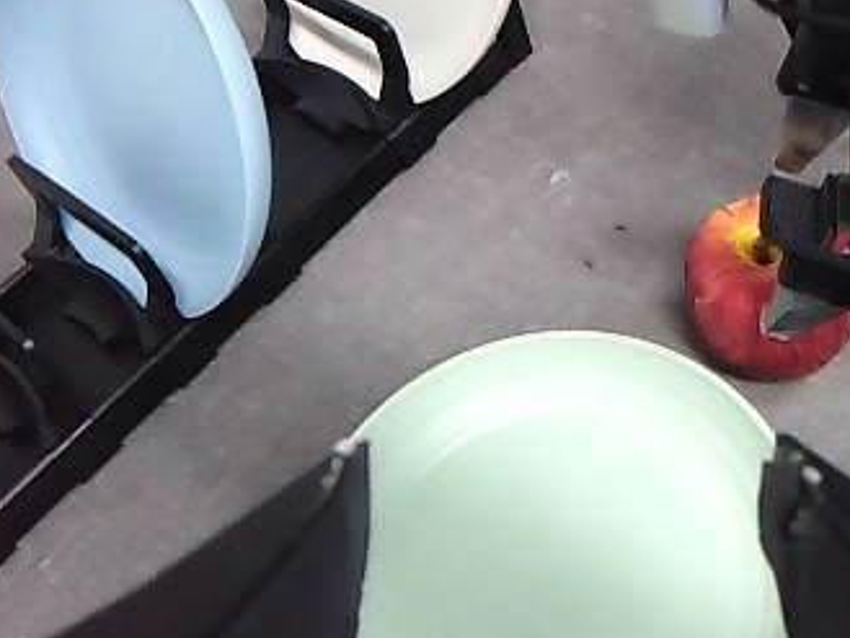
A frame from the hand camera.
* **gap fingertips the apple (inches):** 13.2
